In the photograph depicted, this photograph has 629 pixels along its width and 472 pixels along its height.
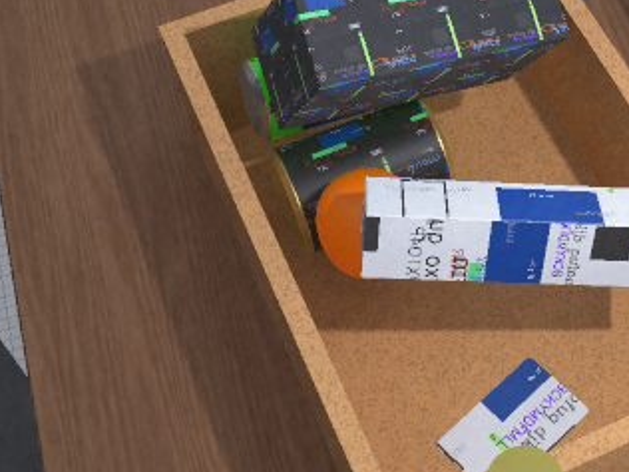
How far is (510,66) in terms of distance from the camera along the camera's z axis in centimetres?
78.8

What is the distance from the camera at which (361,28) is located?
0.71m

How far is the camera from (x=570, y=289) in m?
0.84

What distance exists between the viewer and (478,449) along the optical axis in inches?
30.95

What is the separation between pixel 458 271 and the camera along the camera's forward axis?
0.72 meters

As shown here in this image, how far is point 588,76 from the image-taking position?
81.8 centimetres
